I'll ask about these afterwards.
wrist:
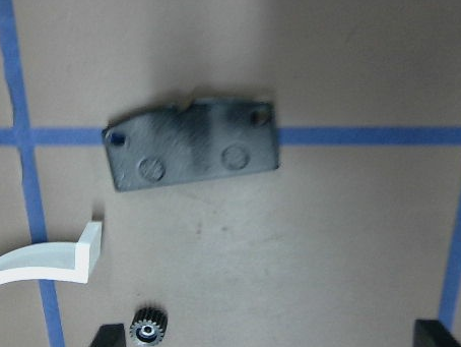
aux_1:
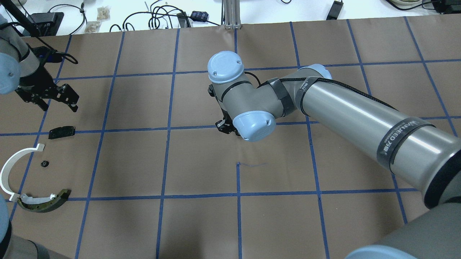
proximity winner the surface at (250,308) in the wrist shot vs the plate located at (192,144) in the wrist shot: plate located at (192,144) in the wrist shot
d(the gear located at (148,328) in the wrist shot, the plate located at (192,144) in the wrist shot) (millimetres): 125
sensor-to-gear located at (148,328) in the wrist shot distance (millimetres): 293
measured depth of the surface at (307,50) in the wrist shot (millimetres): 231
